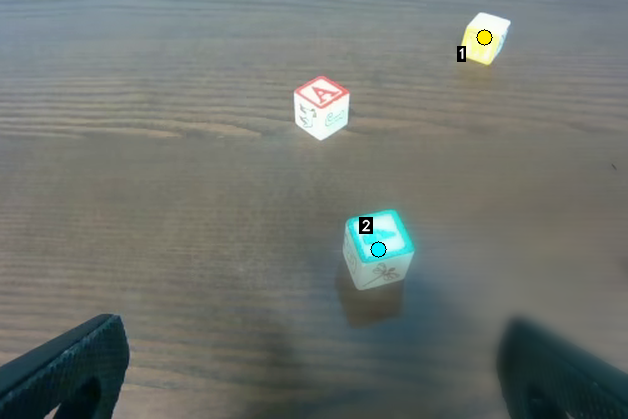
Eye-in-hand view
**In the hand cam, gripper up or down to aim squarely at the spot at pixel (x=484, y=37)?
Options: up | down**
up

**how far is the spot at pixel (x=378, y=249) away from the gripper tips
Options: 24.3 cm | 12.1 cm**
12.1 cm

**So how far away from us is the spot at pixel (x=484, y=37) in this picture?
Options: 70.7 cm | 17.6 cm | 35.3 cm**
35.3 cm

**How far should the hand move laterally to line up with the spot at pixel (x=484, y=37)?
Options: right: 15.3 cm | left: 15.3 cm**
right: 15.3 cm

